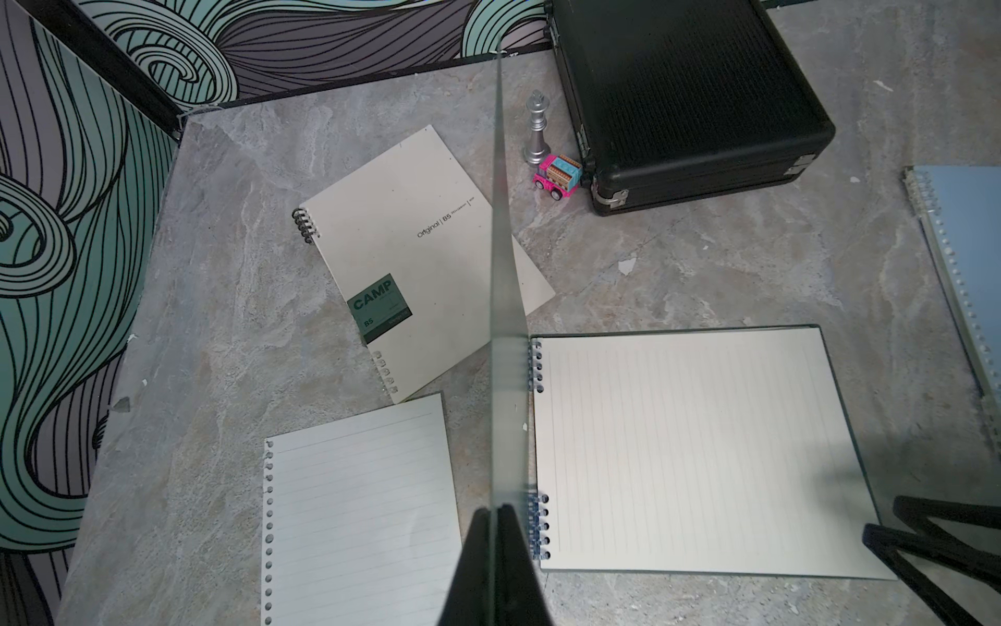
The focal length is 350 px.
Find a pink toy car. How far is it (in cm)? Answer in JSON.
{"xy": [558, 177], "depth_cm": 36.5}
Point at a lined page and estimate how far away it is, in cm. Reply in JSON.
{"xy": [363, 540], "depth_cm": 30.2}
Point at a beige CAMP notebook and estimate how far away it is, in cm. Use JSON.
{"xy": [401, 223], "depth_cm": 39.9}
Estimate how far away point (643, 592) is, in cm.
26.9
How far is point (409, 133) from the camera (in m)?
0.45
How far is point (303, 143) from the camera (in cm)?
46.2
